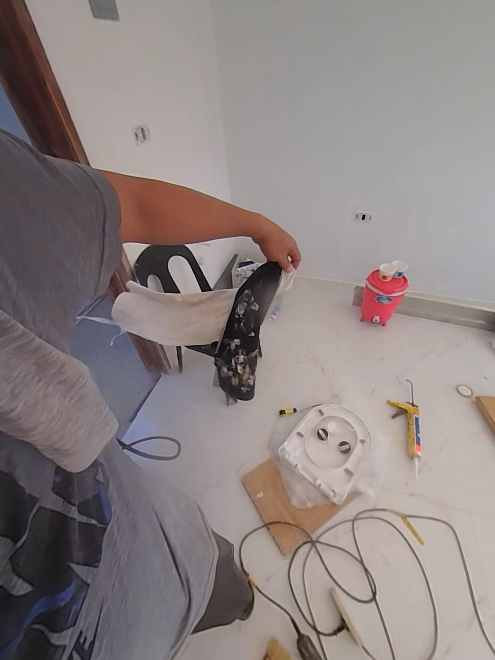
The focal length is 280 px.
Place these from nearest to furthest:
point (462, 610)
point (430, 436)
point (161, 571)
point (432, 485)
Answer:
point (161, 571), point (462, 610), point (432, 485), point (430, 436)

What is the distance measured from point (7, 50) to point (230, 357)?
1.021 metres

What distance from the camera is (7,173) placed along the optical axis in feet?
0.656

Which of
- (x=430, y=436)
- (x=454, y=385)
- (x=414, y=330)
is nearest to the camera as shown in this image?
(x=430, y=436)

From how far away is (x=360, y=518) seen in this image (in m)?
1.139

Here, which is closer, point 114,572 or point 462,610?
point 114,572

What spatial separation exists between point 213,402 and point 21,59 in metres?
1.469

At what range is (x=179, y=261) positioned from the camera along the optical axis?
1422mm

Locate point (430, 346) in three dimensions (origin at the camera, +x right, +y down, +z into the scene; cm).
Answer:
(118.3, 10.5, 177.4)

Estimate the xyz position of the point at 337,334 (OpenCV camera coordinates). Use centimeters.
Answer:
(61.3, 3.4, 187.1)

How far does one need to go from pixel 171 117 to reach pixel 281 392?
1.338m

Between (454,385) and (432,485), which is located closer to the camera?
(432,485)

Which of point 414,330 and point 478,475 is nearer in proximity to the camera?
point 478,475

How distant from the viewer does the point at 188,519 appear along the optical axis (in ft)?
1.568

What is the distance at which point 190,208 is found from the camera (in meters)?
0.417

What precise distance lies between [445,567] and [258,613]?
71.6 centimetres

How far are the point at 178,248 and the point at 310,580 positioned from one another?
1.500 metres

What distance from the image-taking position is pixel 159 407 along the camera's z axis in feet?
5.186

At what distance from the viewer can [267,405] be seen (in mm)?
1503

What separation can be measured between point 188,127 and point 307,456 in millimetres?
1456

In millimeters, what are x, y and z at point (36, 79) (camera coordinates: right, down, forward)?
(-599, -711, 782)

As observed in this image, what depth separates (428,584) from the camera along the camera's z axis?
1.003 m

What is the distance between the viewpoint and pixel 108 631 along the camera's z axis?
0.809 feet
